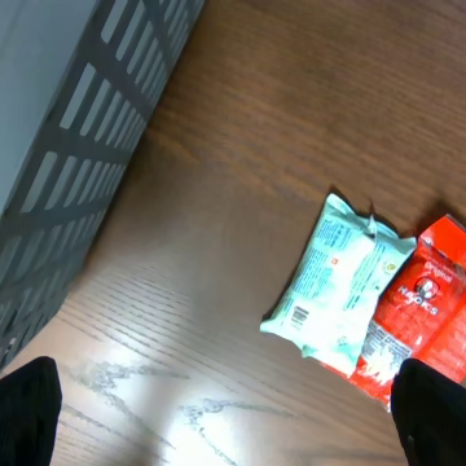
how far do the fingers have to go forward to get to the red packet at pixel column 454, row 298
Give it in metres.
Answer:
Approximately 0.21 metres.
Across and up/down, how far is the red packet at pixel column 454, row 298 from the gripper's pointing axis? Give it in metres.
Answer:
Shift 0.19 metres to the right and 0.12 metres down.
